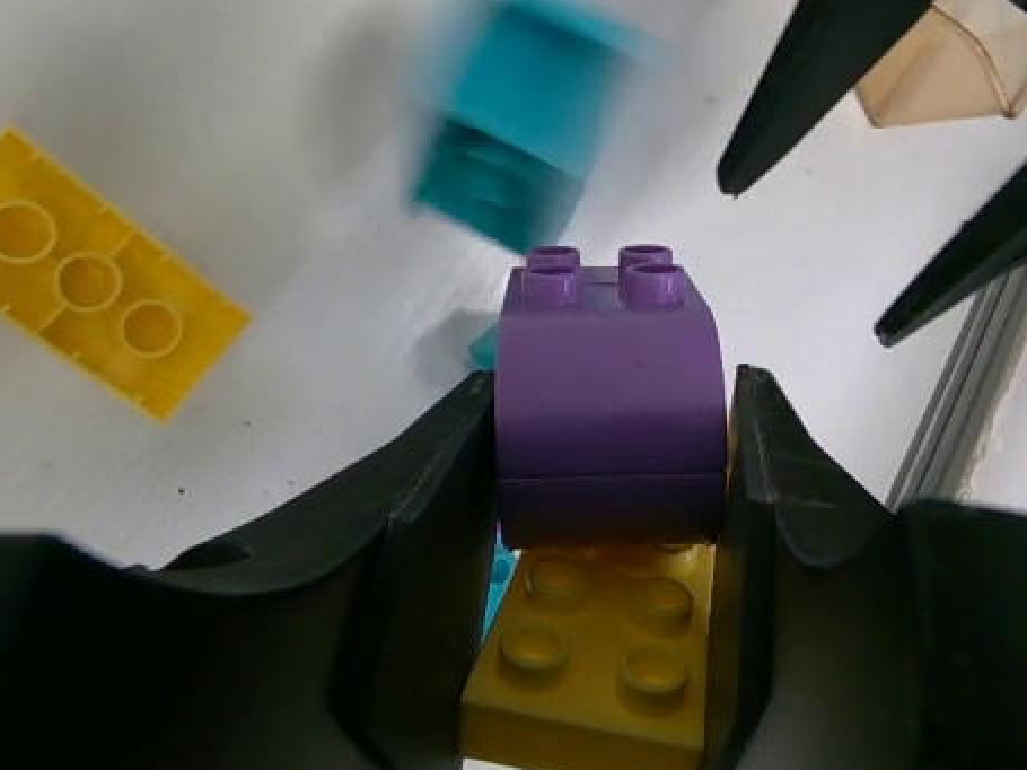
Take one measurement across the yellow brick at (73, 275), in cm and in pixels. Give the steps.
Physical span ~ 3.0 cm
Endpoints: (30, 330), (121, 215)
Apparent span = sqrt((121 - 30)**2 + (330 - 215)**2) = 147 px
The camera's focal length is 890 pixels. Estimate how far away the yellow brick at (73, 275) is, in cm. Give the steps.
Depth = focal length * physical span / apparent span = 890 * 3.0 / 147 = 18.2 cm
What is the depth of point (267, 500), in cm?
23.2
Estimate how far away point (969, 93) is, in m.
0.354
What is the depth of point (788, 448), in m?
0.109
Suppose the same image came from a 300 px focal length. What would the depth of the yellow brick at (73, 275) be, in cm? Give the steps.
Depth = focal length * physical span / apparent span = 300 * 3.0 / 147 = 6.1 cm
